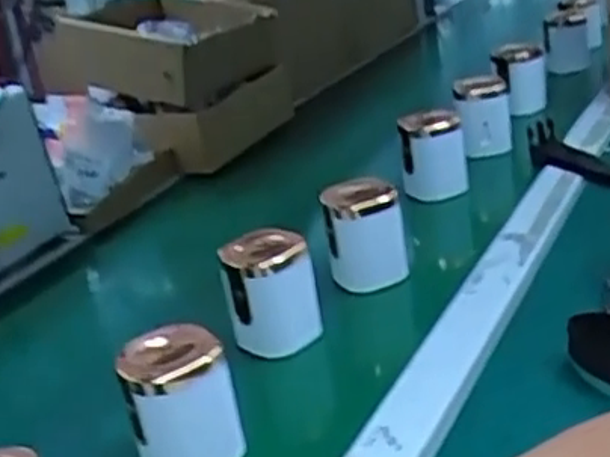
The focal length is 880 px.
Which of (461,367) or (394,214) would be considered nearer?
(461,367)

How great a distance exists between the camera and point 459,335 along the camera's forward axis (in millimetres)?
583

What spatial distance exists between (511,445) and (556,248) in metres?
0.246

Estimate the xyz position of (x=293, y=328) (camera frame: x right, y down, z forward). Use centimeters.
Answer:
(-0.8, 6.8, 60.2)

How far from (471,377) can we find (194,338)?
0.564ft

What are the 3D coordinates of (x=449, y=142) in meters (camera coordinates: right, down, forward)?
(0.135, -0.081, 0.816)

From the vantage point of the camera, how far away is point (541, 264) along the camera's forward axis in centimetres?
67.1

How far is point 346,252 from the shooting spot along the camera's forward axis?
66.0cm

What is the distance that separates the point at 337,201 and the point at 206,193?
0.314m

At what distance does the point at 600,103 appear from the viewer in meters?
1.020

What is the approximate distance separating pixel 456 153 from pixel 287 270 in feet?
0.990

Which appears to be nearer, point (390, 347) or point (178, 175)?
point (390, 347)

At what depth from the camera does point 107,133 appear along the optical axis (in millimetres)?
934

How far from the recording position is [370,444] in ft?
1.595

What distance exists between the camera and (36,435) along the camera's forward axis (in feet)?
2.200

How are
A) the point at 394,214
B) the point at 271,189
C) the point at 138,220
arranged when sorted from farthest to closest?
the point at 271,189, the point at 138,220, the point at 394,214

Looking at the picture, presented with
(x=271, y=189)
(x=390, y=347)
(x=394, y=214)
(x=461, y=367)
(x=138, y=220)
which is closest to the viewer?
(x=461, y=367)

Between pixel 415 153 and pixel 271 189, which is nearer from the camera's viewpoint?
pixel 415 153

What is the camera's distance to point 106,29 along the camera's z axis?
3.041 ft

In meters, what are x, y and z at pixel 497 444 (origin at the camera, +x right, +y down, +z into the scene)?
(0.108, 0.122, 0.489)

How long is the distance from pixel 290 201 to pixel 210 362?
0.587 meters

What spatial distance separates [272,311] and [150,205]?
14.89 inches

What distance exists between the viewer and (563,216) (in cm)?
73.0
